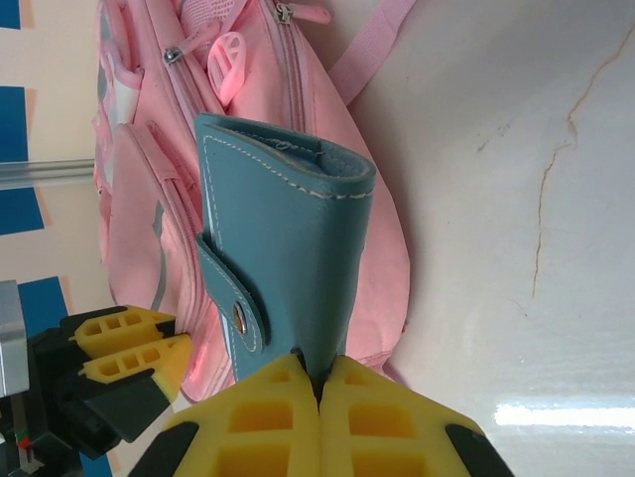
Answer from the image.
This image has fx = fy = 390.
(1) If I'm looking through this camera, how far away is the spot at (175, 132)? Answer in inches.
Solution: 9.4 inches
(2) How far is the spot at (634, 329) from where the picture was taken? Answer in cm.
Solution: 16.5 centimetres
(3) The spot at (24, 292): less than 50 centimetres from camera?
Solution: nope
